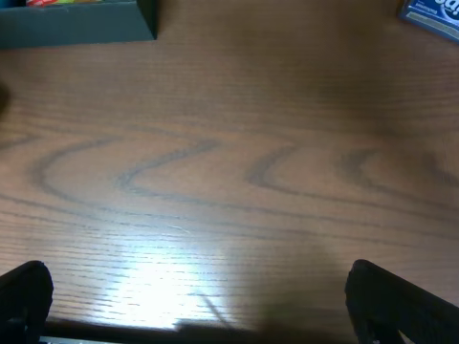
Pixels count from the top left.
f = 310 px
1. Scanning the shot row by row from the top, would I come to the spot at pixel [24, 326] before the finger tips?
no
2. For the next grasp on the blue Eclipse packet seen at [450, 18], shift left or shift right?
right
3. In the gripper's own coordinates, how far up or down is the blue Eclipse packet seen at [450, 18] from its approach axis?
81mm up
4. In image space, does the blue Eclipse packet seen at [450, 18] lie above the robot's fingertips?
yes
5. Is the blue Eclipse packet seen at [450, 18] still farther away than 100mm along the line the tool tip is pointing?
yes
